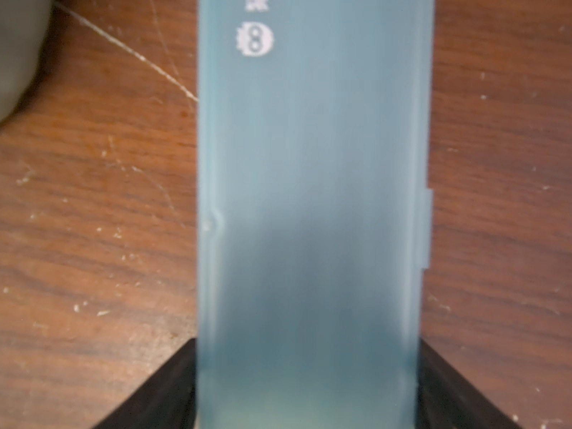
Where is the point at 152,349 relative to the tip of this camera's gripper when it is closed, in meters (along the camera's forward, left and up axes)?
(0.004, 0.057, 0.000)

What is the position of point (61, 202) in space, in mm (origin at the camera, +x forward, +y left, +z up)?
(97, 89, 4)

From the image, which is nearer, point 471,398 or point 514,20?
point 471,398

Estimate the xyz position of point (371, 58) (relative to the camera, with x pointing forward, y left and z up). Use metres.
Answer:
(0.081, -0.029, 0.049)

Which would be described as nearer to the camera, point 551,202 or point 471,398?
point 471,398

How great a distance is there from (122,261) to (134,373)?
0.141 ft

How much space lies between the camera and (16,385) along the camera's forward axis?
0.10 meters

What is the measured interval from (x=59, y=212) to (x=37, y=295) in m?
0.03

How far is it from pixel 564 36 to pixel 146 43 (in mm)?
162

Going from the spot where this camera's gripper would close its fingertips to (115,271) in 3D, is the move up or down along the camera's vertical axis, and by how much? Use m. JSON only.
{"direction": "up", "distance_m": 0.029}

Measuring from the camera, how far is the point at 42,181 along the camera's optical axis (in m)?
0.10

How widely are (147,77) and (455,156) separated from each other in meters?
0.12

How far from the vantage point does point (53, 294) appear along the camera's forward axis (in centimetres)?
9.9

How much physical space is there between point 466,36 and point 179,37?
0.11 m

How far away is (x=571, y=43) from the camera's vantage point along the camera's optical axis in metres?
0.09

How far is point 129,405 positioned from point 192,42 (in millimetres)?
115

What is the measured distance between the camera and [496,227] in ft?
0.31

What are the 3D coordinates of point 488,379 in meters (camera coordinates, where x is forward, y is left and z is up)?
(0.097, -0.083, -0.064)

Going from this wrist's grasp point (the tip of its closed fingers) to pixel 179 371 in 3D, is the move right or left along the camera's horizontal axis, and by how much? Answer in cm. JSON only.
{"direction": "left", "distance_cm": 3.4}

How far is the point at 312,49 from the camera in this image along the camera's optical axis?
0.260 feet

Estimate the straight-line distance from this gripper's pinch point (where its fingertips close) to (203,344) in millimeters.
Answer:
36

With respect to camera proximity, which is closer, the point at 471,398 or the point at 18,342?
the point at 471,398

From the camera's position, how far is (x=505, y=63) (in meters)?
0.09

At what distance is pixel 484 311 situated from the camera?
0.314 ft

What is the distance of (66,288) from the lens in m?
0.10
